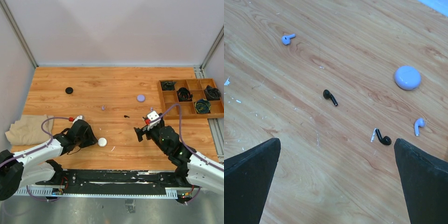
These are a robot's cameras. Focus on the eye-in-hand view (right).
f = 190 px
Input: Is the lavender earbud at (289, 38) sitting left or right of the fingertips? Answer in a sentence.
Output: The answer is left.
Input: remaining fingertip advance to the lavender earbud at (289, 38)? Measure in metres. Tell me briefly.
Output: Close to 0.271m.
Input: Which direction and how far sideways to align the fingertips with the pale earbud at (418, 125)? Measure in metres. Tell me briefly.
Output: Approximately 0.132m right.
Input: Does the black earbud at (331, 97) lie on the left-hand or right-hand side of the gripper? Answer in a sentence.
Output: I'd say left.
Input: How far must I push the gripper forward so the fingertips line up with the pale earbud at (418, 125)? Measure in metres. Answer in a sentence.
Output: The pale earbud at (418, 125) is 0.122m ahead.
